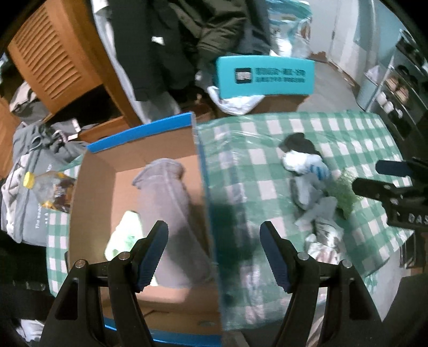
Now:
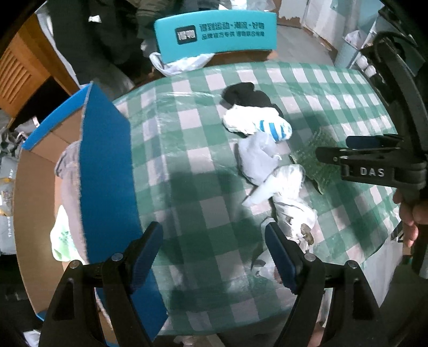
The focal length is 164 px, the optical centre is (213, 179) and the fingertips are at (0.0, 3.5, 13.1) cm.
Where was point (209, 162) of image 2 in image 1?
[273, 191]
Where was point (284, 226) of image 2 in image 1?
[322, 238]
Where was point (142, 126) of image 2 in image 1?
[219, 156]
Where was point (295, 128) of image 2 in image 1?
[330, 169]
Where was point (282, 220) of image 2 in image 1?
[322, 234]
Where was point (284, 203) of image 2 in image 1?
[323, 223]
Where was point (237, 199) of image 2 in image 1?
[290, 219]
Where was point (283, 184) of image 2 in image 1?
[323, 210]
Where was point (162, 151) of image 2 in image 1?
[240, 179]
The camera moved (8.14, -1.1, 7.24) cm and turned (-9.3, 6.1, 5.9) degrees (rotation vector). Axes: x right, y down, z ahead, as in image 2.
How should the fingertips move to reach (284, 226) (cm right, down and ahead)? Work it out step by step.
Same point in image 1: (322, 238)
Lens distortion: too large to triangulate
Depth ≈ 16.8 cm
Right of the camera ≈ 8.0 cm
Down from the camera ≈ 5.3 cm
Offset = (right, down, depth) - fingertips = (8.0, 5.3, 16.8) - (0.0, 3.5, 13.1) = (8.0, 1.8, 3.7) cm
Between the fingers? no
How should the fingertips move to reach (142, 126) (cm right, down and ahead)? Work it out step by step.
Same point in image 1: (219, 156)
Lens distortion: too large to triangulate
Depth ≈ 22.9 cm
Right of the camera ≈ -10.9 cm
Down from the camera ≈ -8.3 cm
Offset = (right, down, depth) - fingertips = (-10.9, -8.3, 22.9) - (0.0, 3.5, 13.1) = (-10.9, -11.8, 9.8) cm
Between the fingers? no
